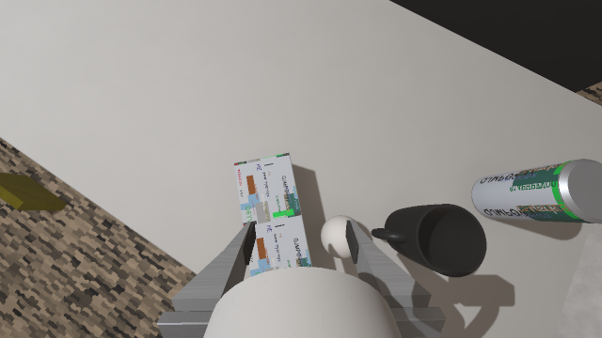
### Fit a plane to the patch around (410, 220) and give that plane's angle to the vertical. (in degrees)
1

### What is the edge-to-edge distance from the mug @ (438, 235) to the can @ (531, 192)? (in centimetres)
7.5

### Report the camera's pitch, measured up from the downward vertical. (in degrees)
11

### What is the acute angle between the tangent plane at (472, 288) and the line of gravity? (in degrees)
90

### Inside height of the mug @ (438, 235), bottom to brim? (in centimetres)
9.4

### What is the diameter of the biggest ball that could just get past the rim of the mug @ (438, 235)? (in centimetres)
7.0

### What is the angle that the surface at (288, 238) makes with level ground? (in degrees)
0

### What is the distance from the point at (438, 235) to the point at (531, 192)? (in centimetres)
11.1

